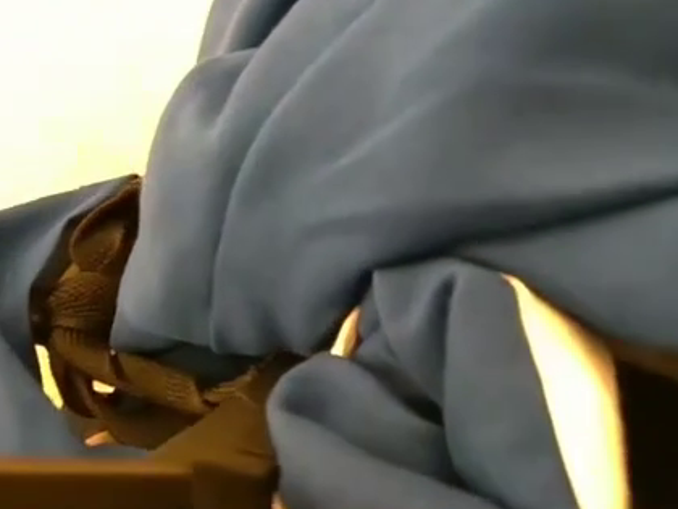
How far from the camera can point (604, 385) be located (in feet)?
0.220

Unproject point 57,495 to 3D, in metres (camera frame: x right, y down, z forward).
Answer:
(-0.019, 0.016, 0.035)

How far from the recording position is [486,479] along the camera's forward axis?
2.62 inches

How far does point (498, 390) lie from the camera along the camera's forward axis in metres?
0.068

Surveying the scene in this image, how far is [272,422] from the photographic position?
0.066 m

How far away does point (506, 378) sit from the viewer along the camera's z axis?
68 millimetres

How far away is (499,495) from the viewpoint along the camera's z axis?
2.57 inches

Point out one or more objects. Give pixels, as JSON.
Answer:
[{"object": "blue garment", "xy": [365, 432]}]

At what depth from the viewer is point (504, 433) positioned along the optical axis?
2.60 inches

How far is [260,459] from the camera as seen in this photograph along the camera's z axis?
0.058 meters
